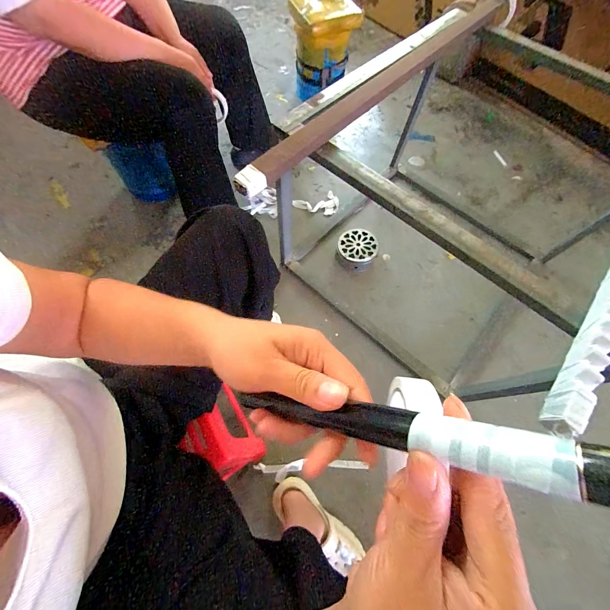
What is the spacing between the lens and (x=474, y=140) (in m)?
1.24

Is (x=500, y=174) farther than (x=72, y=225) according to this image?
Yes

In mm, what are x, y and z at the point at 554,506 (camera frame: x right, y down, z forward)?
(689, 557, 769)

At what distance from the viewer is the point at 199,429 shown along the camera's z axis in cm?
50.2

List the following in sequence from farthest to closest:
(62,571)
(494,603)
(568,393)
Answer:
(568,393) > (62,571) > (494,603)

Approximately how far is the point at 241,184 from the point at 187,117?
19.07 inches

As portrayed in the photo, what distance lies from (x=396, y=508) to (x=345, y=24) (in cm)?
145.4

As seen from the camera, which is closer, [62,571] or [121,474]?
[62,571]

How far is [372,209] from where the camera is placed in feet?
3.44

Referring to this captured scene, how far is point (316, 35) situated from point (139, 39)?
0.72m

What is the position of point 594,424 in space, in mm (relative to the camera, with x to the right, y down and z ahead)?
(906, 374, 873)

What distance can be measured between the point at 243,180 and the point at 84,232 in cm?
87.5

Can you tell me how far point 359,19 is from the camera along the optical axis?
1.04 m

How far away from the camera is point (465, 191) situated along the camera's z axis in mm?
1089

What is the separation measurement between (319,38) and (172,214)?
854mm

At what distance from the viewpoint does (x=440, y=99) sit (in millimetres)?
1283

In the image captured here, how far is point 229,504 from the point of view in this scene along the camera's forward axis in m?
0.45

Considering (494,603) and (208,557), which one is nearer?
(494,603)

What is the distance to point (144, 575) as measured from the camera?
0.37m

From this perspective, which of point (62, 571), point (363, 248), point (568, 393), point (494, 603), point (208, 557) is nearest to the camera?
point (494, 603)

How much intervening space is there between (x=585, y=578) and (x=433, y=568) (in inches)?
36.78

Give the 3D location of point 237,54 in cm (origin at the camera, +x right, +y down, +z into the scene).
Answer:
(-17.2, -64.3, 71.4)

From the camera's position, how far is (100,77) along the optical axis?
62.1 cm
